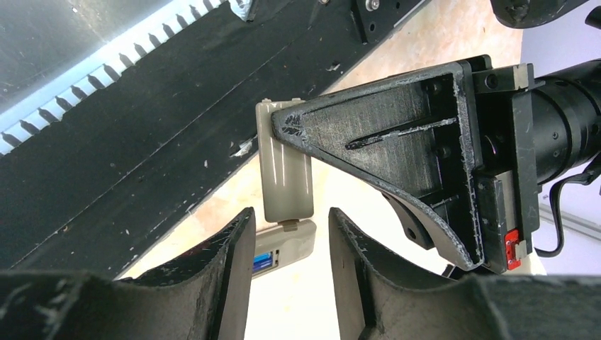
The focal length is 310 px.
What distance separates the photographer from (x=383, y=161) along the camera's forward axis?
0.471ft

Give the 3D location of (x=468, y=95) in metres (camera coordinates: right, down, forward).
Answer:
(0.072, -0.033, 0.132)

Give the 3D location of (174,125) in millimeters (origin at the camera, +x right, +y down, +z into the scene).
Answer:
(-90, -33, 219)

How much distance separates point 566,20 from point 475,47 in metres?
0.197

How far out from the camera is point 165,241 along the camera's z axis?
25.5 cm

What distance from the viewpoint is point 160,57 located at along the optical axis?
0.197 metres

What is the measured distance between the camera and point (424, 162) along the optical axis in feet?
0.487

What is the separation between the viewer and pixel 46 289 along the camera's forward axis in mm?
33

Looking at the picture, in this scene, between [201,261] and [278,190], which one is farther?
[278,190]

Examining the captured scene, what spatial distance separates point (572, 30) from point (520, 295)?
67.3cm

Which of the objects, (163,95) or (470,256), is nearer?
(470,256)

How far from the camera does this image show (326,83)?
29.7 cm

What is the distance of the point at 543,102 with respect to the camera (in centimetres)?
15.2

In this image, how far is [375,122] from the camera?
0.139m

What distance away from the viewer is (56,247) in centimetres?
20.4

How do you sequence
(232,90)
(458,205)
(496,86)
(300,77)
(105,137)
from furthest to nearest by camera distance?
(300,77) > (232,90) > (105,137) > (458,205) > (496,86)

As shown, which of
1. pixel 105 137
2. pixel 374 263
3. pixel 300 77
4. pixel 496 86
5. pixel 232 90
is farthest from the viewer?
pixel 300 77

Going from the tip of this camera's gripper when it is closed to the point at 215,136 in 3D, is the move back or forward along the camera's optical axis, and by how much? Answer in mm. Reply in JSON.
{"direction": "forward", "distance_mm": 97}

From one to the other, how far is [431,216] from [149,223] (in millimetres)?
206

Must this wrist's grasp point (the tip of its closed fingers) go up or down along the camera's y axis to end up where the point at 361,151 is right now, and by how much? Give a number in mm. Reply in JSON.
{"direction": "up", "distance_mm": 30}

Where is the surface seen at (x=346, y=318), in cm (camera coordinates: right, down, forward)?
(1.4, 4.4, 9.2)

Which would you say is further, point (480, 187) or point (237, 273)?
point (480, 187)

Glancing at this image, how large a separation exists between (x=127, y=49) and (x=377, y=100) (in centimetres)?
15.5

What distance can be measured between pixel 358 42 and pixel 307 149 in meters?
0.213

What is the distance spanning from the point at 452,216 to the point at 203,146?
0.183 metres

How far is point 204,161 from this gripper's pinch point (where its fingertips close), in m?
0.128

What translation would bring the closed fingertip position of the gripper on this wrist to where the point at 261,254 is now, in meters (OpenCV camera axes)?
(-0.035, 0.061, 0.152)
